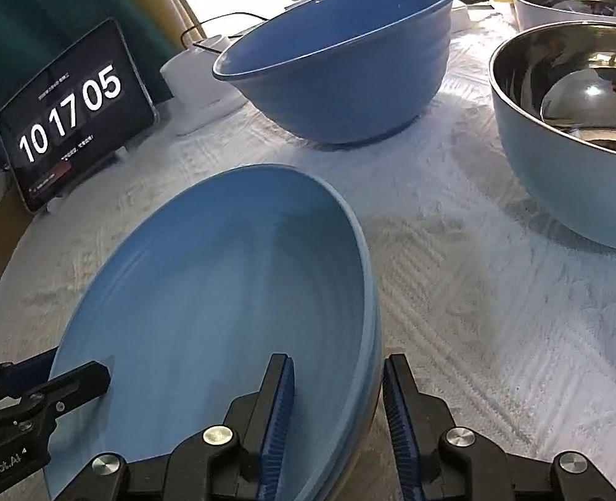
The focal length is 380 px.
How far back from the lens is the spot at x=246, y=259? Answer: Around 0.185 m.
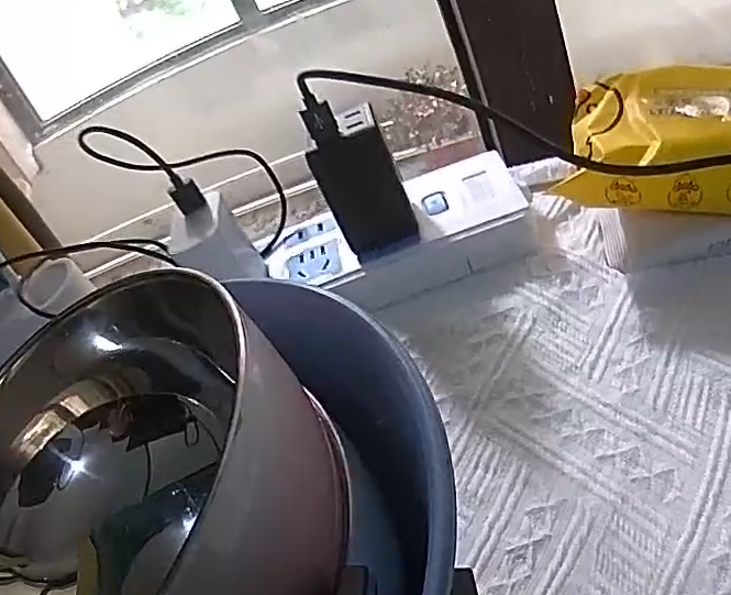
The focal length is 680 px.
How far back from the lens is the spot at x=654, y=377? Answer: Around 0.262 m.
